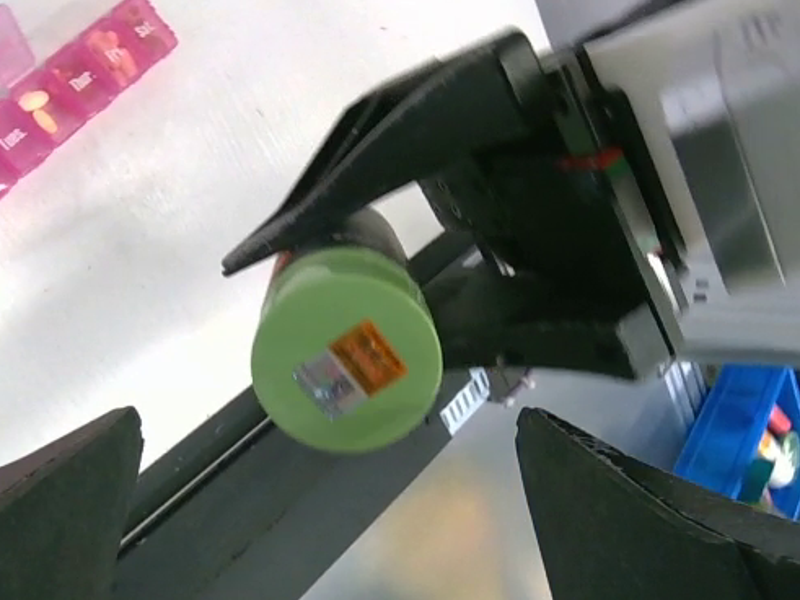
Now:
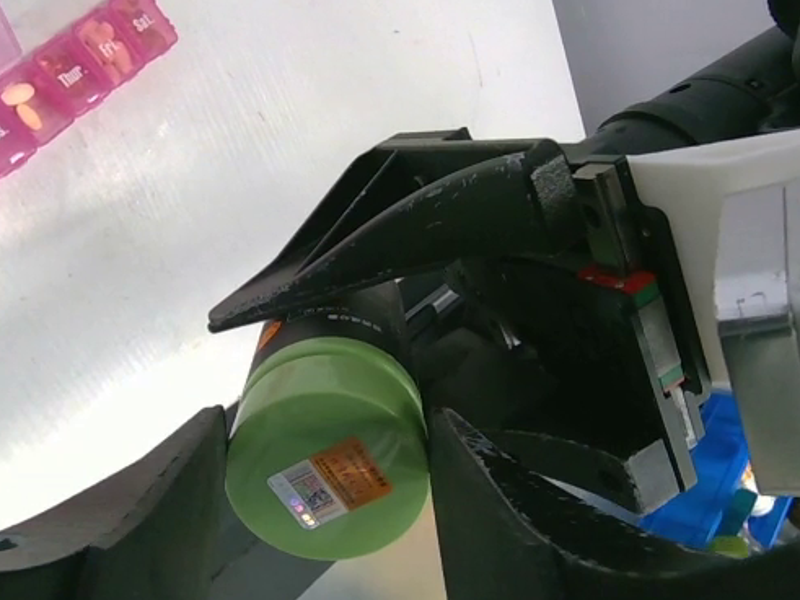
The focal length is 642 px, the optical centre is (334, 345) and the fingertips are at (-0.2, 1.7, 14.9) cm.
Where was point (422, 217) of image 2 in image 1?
[409, 126]
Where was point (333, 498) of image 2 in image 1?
[353, 384]
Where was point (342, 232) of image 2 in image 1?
[339, 160]
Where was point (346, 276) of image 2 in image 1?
[345, 197]
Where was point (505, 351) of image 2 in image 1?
[500, 276]
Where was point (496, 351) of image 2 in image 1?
[491, 275]
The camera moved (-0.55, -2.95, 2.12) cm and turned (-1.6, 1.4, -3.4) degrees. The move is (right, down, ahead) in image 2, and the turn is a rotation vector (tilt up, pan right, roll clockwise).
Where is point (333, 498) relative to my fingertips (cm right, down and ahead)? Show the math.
In image 1: (353, 384)
Lens distortion: small
With the camera's turn undone = (353, 384) rotated by (1.6, -1.4, 3.4) degrees = (335, 367)
Parallax in y = 367 - 498 = -131 px
Pixels from centre = 367 - 345 = 22 px
Depth = (focal length · move down - pixels from centre · move ahead) / parallax = (642 · (-2.95) - 22 · 2.12) / (-131) = (-1893.9 - 46.64) / (-131) = -1940.54 / (-131) = 14.8 cm
Right of the camera = (x - centre x) · depth / focal length = (333 - 334) · 14.8 / 642 = 0.0 cm
Down from the camera = (y - centre y) · depth / focal length = (498 - 345) · 14.8 / 642 = 3.5 cm
Offset = (right, down, depth) - fingertips = (0.0, 3.5, 14.8) - (-0.2, 1.7, 14.9) = (0.2, 1.8, -0.1) cm
Between the fingers? maybe
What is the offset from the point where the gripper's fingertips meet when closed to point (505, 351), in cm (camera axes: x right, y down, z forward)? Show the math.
In image 1: (500, 276)
Lens distortion: small
With the camera's turn undone = (500, 276) rotated by (1.6, -1.4, 3.4) degrees = (488, 268)
Parallax in y = 268 - 351 = -83 px
Pixels from centre = 268 - 345 = -77 px
Depth = (focal length · move down - pixels from centre · move ahead) / parallax = (642 · (-2.95) - (-77) · 2.12) / (-83) = (-1893.9 - (-163.24)) / (-83) = -1730.66 / (-83) = 20.9 cm
Right of the camera = (x - centre x) · depth / focal length = (505 - 334) · 20.9 / 642 = 5.6 cm
Down from the camera = (y - centre y) · depth / focal length = (351 - 345) · 20.9 / 642 = 0.2 cm
Offset = (right, down, depth) - fingertips = (5.6, 0.2, 20.9) - (-0.2, 1.7, 14.9) = (5.8, -1.5, 6.0) cm
Between the fingers? no
